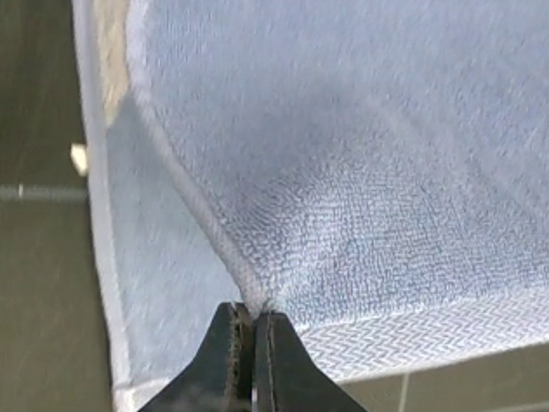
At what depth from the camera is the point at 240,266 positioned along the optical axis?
0.159 meters

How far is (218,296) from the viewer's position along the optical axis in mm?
266

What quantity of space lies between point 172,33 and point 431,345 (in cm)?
12.4

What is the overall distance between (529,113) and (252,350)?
0.575 feet

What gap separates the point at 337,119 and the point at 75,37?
90 millimetres

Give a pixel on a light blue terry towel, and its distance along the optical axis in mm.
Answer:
[442,84], 250 mm

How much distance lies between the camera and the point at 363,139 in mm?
217

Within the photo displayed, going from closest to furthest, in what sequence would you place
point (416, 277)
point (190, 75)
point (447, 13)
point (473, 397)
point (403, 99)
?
point (416, 277) → point (190, 75) → point (403, 99) → point (447, 13) → point (473, 397)

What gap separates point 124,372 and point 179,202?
68 mm

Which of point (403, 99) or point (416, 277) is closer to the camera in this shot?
point (416, 277)

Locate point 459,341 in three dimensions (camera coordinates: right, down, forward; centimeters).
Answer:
(5.0, 3.7, 18.4)

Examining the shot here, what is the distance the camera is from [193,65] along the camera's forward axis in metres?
0.218

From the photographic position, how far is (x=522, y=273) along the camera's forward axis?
19.3 cm

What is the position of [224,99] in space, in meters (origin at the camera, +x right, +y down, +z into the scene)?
(-0.015, -0.033, 0.215)

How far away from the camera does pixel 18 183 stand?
228 millimetres

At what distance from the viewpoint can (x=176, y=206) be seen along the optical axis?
0.250 meters

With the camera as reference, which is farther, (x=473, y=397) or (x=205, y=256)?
(x=473, y=397)

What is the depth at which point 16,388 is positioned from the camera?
240 mm
